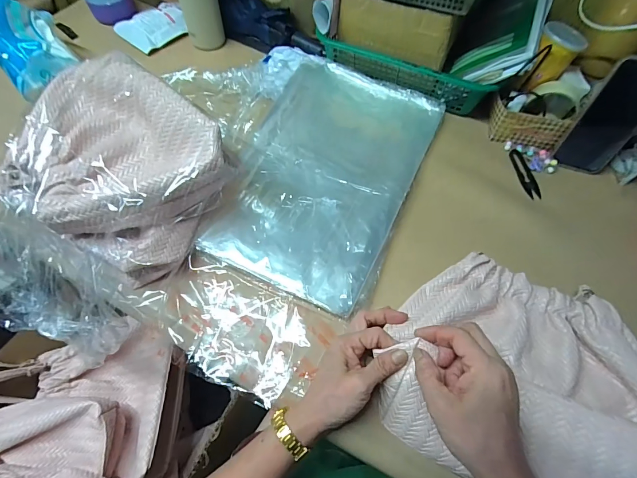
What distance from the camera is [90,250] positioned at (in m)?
0.38

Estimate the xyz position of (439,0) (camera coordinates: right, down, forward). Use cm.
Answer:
(18.0, -35.6, 48.0)

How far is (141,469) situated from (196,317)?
0.31m

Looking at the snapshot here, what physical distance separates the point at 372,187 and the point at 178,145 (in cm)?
27.5

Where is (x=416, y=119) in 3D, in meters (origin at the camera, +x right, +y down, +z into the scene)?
(0.173, -0.211, 0.568)

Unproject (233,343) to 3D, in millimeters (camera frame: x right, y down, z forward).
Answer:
(-102, 125, 386)

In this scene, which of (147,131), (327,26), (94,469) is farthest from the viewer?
(327,26)

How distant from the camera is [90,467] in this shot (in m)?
0.48

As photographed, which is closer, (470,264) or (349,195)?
(470,264)

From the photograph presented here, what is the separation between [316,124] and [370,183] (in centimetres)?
14.6

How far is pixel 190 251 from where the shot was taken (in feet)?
1.36

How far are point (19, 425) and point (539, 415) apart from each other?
0.69 metres

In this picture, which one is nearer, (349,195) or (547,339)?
(547,339)

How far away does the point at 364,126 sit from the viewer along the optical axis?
0.55 meters

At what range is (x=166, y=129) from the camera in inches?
15.79

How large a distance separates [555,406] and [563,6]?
27.62 inches

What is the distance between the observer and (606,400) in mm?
331

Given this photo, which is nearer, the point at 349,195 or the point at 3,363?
the point at 349,195

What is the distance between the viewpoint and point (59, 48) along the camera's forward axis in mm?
590

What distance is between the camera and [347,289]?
1.338ft

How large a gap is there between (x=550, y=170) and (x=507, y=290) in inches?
11.23

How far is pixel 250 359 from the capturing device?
37.6 centimetres

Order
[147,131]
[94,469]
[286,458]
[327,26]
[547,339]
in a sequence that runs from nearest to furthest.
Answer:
1. [286,458]
2. [547,339]
3. [147,131]
4. [94,469]
5. [327,26]
